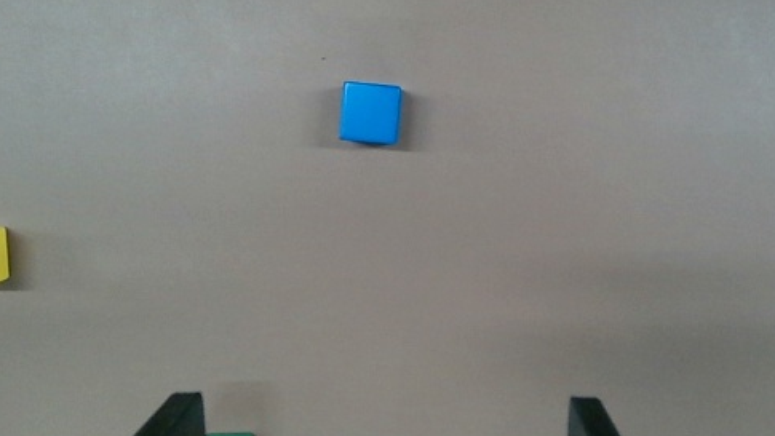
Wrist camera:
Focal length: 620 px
Where's the blue block @ (371, 106) relative to the claw, left or right?
left
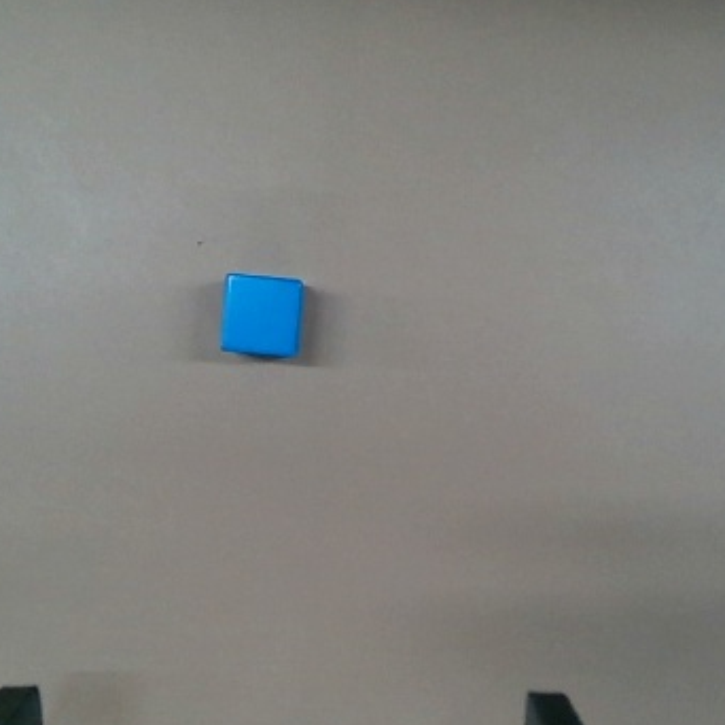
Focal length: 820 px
Where's the blue block @ (263, 306) relative to the claw, left or right?
left
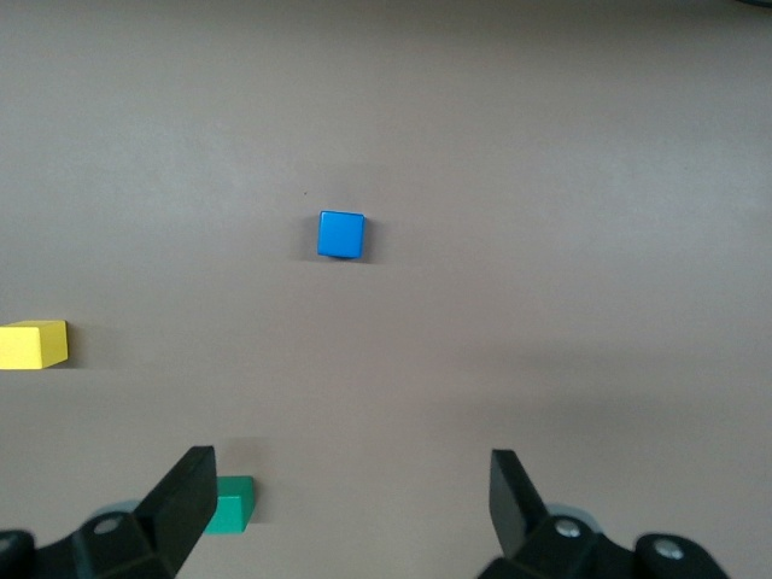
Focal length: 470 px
Where's the blue block @ (341, 229) relative to the claw, left or right?
left
